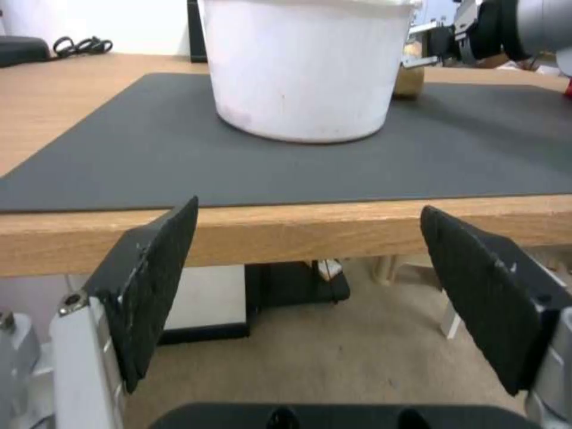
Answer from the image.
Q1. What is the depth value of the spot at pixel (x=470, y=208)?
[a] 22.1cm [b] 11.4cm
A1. a

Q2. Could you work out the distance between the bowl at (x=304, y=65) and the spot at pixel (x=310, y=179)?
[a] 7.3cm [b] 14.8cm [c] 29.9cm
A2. a

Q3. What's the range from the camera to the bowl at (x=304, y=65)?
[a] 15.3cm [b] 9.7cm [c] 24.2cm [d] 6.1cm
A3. c

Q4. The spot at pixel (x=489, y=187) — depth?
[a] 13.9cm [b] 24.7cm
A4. b

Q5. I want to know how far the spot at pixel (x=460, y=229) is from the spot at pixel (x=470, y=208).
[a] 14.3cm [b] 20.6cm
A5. a

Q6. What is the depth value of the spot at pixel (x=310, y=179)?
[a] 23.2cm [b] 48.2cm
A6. a

